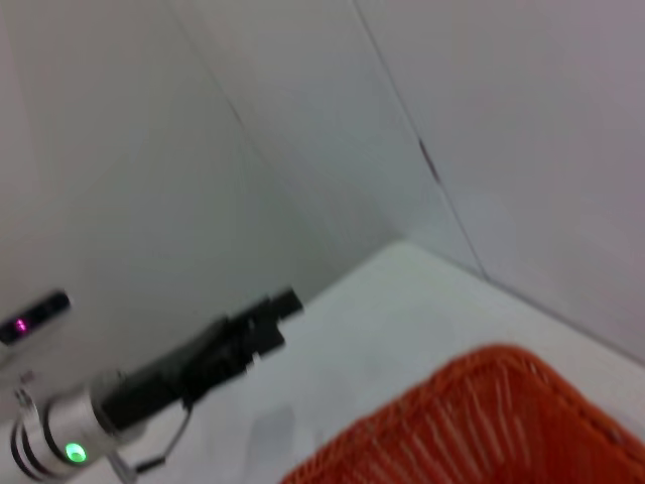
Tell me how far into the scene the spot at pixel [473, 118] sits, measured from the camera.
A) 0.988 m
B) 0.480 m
B) 0.480 m
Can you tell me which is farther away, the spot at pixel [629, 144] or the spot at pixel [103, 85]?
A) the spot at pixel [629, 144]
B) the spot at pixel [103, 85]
B) the spot at pixel [103, 85]
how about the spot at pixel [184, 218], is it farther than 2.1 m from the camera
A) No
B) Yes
A) No
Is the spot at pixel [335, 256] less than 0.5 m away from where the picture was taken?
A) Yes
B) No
B) No
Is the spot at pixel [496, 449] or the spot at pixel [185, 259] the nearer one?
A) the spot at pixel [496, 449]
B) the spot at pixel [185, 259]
A) the spot at pixel [496, 449]
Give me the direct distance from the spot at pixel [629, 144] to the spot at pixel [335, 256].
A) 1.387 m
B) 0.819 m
B) 0.819 m
